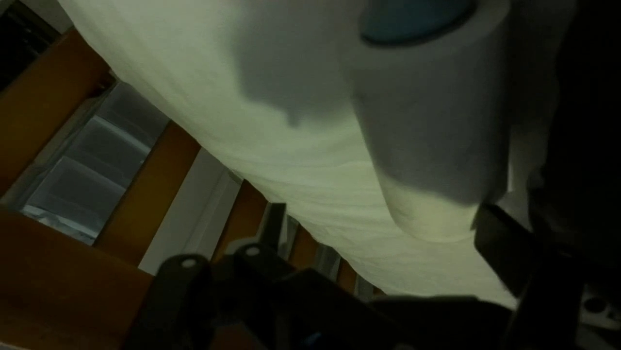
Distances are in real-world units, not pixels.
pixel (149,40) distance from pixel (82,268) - 0.161 metres.
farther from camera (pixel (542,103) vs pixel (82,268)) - Pixel (82,268).
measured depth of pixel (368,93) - 0.120 metres.
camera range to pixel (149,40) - 0.199 metres.
